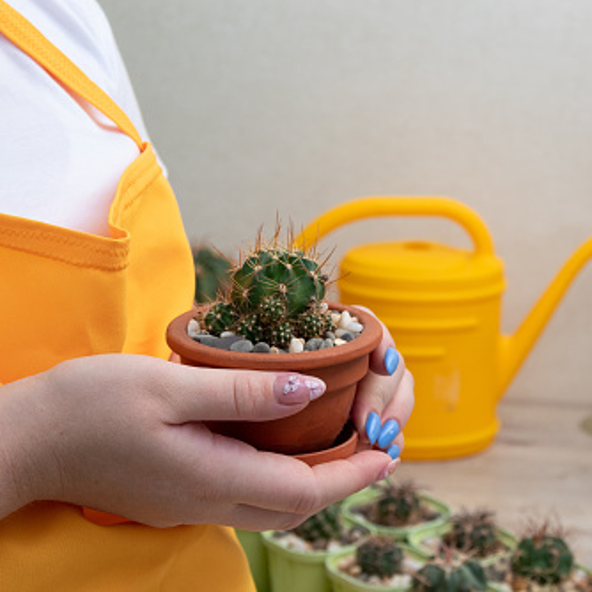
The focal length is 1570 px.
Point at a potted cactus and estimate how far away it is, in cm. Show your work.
Location: (284, 341)
Edges: (238, 261), (344, 456)
Size in pixels = √((344 - 238)² + (456 - 261)²) = 222 px
Real size ≈ 10.0 cm
Distance from the camera = focal length · real size / size in pixels = 1570 · 10.0 / 222 = 70.7 cm
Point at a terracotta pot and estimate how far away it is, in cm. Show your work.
Location: (307, 364)
Edges: (172, 350), (353, 397)
Size in pixels = √((353 - 172)² + (397 - 350)²) = 187 px
Real size ≈ 8.3 cm
Distance from the camera = focal length · real size / size in pixels = 1570 · 8.3 / 187 = 69.7 cm
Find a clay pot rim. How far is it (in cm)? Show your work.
Location: (273, 360)
Edges: (171, 348), (378, 344)
Size in pixels = √((378 - 171)² + (348 - 344)²) = 207 px
Real size ≈ 9.1 cm
Distance from the camera = focal length · real size / size in pixels = 1570 · 9.1 / 207 = 69.0 cm
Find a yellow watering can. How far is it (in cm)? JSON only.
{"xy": [454, 311], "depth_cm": 131.3}
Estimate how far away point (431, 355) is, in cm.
131.8
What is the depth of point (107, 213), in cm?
71.7
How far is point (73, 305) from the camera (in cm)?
69.0
